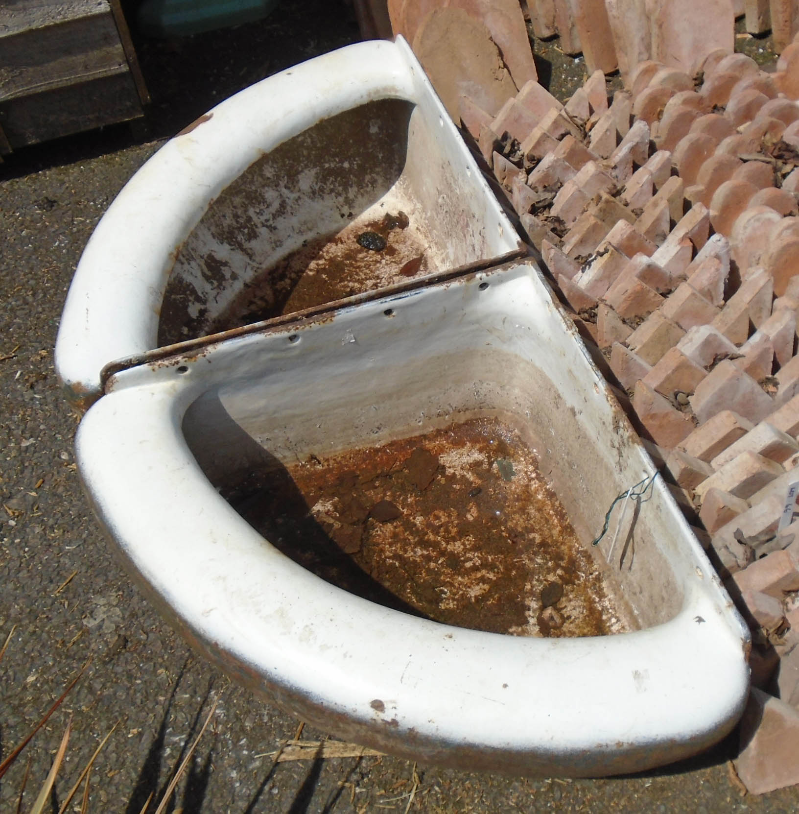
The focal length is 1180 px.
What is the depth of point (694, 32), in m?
2.076
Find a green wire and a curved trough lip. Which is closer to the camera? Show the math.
Green wire: at (622, 497), depth: about 158.6 cm
Curved trough lip: at (384, 644), depth: about 136.7 cm
Depths: 136.7 < 158.6
Closer: curved trough lip
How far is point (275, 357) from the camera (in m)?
1.700
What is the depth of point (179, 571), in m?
1.426
